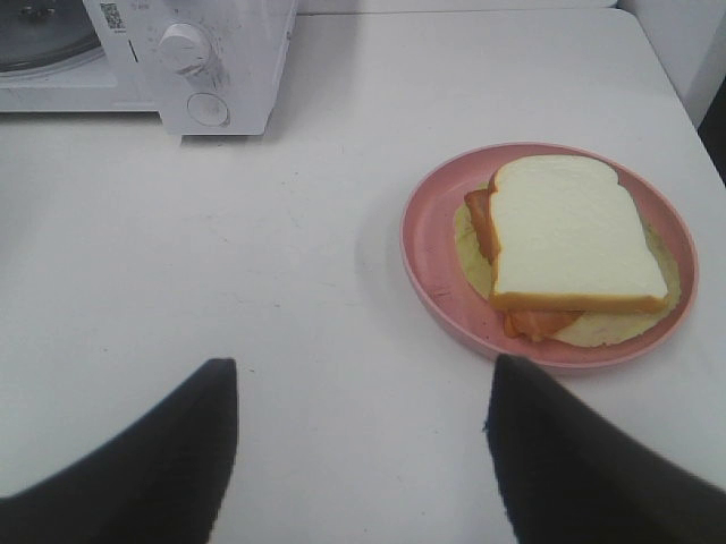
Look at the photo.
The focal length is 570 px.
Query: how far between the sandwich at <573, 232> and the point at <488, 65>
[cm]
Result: Looks like 29.9 cm.
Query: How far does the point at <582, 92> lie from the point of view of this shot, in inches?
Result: Approximately 22.8 in.
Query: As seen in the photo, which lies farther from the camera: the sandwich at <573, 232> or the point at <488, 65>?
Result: The more distant is the point at <488, 65>.
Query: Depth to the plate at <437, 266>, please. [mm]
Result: 428 mm.
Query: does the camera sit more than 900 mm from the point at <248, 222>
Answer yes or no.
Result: No.
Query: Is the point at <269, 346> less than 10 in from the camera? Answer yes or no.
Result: No.
